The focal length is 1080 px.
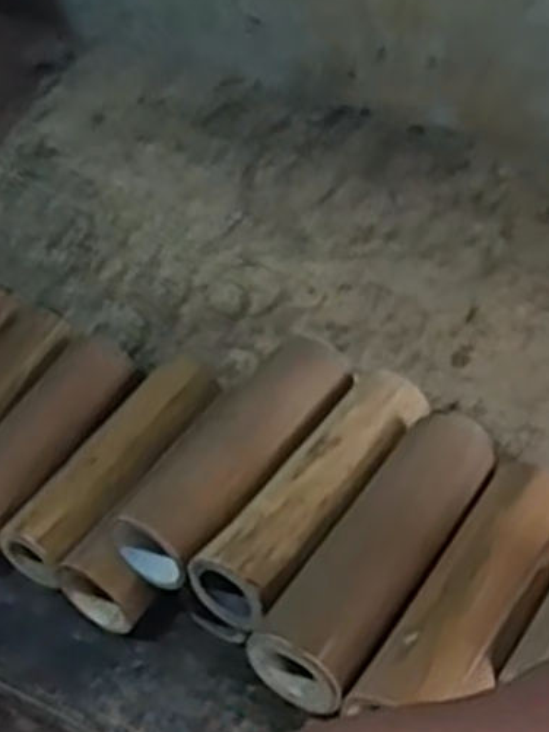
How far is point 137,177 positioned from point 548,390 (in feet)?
1.419

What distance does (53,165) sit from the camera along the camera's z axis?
101.7 cm

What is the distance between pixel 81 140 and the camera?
3.432ft

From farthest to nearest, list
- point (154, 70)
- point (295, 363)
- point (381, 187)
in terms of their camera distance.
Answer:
point (154, 70) → point (381, 187) → point (295, 363)

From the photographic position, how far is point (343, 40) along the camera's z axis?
1.060 m

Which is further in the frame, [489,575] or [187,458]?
[187,458]

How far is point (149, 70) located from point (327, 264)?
1.244ft

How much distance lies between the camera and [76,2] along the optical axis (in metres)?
1.167

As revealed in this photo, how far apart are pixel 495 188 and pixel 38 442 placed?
486 mm

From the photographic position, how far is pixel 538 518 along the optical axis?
568mm

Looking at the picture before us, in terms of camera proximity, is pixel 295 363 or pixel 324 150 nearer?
pixel 295 363

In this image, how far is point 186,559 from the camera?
0.587 meters

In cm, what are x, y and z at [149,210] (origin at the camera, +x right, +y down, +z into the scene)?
(-11.2, -13.8, 97.2)

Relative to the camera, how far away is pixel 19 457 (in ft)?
2.326

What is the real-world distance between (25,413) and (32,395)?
16mm

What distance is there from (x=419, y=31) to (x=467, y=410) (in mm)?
417

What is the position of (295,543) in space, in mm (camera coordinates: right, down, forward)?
(11, 96, 575)

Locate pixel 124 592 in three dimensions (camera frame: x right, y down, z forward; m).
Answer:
(-0.087, 0.132, 0.616)

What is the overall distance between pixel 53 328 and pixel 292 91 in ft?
1.446

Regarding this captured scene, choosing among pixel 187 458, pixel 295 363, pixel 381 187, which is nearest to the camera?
pixel 187 458

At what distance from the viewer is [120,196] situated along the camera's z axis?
3.230 ft

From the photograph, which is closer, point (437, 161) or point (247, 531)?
point (247, 531)

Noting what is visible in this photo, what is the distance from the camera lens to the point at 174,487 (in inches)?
23.40
